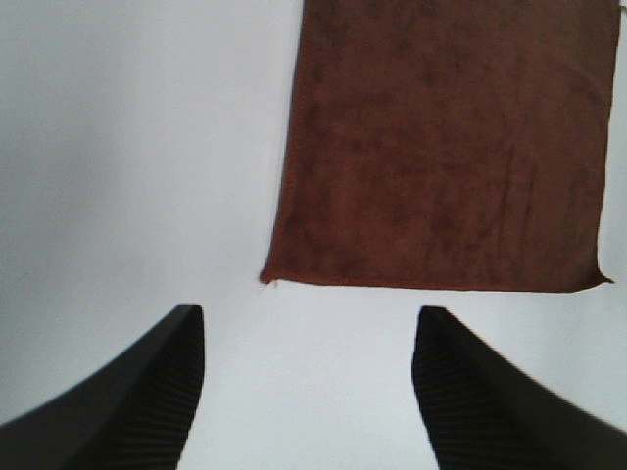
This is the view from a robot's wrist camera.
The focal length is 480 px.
Please state the horizontal and vertical adjustment that aligns the gripper's axis with the towel at (446, 147).
Options: 4 in to the right, then 0 in up | 4 in to the left, then 0 in up
4 in to the right, then 0 in up
How far ahead of the fingertips, along the gripper's axis, is the towel at (446, 147)?
Options: 3 in | 14 in | 8 in | 5 in
8 in
